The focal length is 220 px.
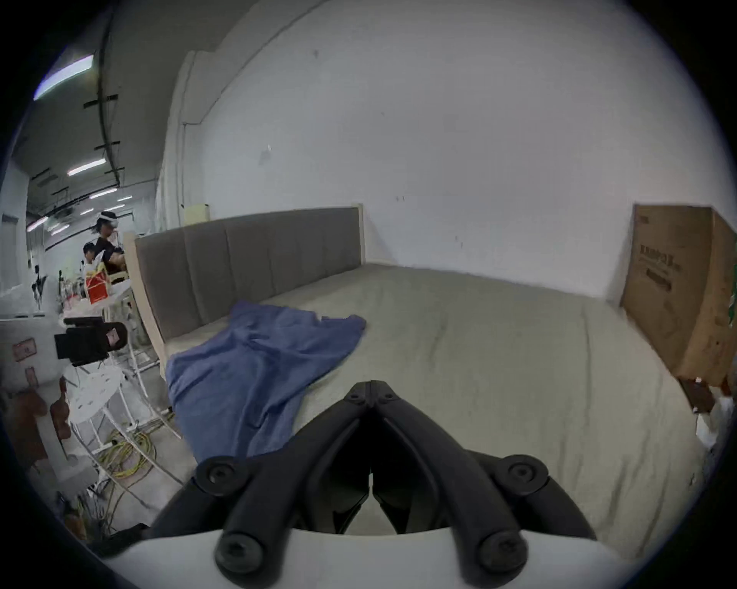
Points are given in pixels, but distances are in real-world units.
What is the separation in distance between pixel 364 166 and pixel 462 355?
119.6 centimetres

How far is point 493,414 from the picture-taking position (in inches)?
11.14

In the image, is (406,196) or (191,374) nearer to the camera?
(191,374)

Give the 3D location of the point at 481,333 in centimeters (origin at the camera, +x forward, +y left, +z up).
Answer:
(52.0, -29.7, -10.2)

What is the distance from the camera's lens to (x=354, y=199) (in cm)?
129.6

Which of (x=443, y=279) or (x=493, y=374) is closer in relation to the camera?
(x=493, y=374)

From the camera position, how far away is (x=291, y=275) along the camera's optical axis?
92.9 centimetres

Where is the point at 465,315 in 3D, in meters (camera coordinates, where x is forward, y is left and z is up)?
(0.616, -0.292, -0.063)

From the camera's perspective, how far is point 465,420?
0.28 m

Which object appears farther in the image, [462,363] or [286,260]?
[286,260]

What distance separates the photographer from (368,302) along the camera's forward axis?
0.76 metres

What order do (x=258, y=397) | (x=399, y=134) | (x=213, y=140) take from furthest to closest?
1. (x=213, y=140)
2. (x=399, y=134)
3. (x=258, y=397)

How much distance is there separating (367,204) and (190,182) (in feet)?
15.21

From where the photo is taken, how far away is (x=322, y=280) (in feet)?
3.43

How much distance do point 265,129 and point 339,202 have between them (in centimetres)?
128.0

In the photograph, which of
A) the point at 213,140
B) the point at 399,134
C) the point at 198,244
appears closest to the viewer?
the point at 198,244

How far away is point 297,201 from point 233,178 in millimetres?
1433

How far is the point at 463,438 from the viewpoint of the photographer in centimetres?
25.3

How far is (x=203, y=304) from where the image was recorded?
24.52 inches

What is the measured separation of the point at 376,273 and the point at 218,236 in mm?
745

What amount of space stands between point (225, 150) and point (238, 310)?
291.6 centimetres

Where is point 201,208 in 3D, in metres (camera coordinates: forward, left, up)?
(2.829, 2.867, 1.491)

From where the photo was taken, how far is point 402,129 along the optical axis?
0.97 meters
